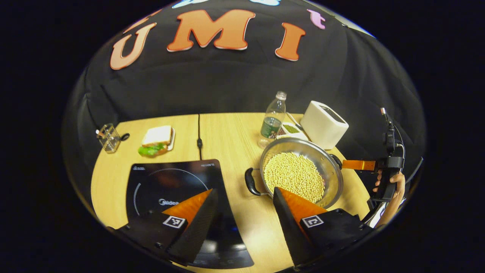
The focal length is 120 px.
To fit around the small bottle, the fingers should spread 2.3 inches.
Measured from the camera, the closer of the cooktop and the small bottle is the cooktop.
The pot has a depth from the camera of 13.3 inches.
